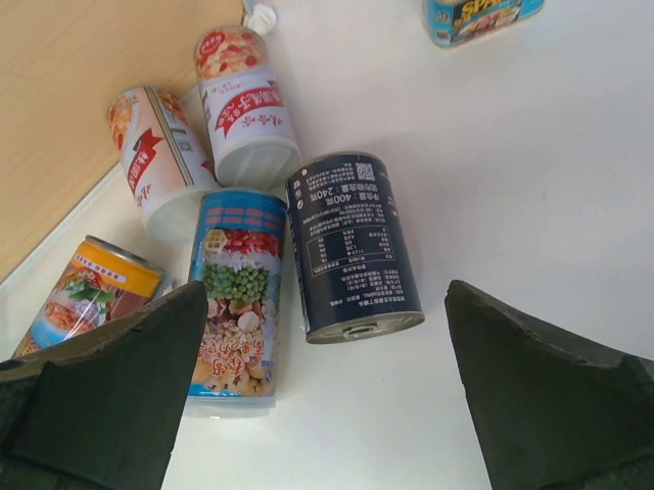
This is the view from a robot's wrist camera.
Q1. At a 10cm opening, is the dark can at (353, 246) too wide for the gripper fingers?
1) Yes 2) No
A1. 2

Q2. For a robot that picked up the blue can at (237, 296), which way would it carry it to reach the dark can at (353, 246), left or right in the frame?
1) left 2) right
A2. 2

